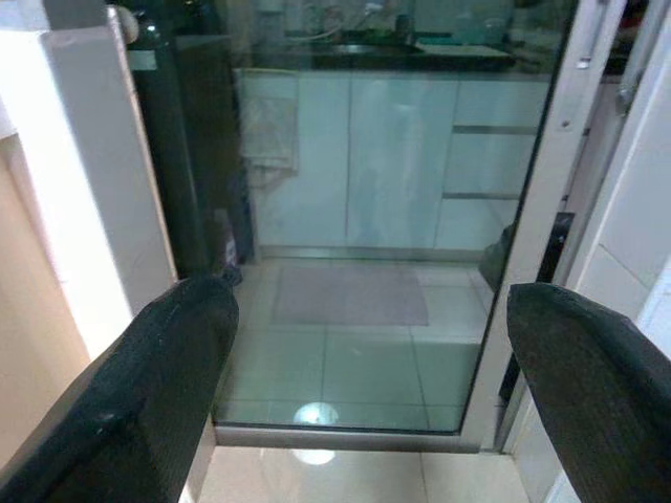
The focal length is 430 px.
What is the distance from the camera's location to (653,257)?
0.612 m

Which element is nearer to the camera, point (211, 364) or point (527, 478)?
point (211, 364)

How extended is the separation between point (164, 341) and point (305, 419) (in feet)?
3.364

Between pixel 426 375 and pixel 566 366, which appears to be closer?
pixel 566 366

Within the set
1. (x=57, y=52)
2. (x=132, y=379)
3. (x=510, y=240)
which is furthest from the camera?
(x=510, y=240)

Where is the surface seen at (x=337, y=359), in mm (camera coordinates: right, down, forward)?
(-5, 238, 955)

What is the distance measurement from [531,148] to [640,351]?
677mm

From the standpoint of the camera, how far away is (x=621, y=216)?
0.646 m

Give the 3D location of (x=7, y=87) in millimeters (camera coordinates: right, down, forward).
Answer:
(-357, -179, 457)

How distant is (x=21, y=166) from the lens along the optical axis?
43.3cm

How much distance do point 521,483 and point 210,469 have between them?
678 mm

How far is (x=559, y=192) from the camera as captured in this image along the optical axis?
2.247 feet

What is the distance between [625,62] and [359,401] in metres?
0.812

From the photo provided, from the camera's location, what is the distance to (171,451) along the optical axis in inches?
2.70

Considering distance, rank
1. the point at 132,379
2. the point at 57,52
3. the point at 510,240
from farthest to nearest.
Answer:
the point at 510,240 → the point at 57,52 → the point at 132,379

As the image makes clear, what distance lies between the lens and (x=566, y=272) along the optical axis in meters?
0.724

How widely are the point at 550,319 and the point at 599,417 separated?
2.0 centimetres

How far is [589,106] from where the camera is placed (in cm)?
60.9

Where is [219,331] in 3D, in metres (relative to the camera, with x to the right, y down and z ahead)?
(-0.025, 0.016, 0.089)

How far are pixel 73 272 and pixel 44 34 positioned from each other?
26.6 centimetres

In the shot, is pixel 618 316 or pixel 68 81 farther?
pixel 68 81

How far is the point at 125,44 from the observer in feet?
1.779

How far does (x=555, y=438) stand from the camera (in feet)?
0.269
